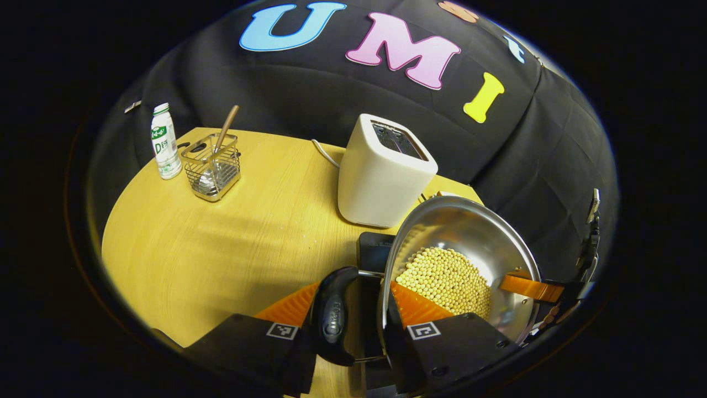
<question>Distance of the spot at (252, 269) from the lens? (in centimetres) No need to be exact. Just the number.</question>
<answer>21</answer>
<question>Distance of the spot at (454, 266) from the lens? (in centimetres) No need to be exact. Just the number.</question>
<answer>21</answer>
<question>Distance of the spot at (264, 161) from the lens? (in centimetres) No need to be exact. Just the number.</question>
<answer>39</answer>
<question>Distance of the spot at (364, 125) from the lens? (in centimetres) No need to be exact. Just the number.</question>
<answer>28</answer>
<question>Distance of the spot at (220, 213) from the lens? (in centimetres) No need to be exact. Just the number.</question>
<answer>25</answer>
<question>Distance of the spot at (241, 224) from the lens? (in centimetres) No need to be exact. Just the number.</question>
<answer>25</answer>
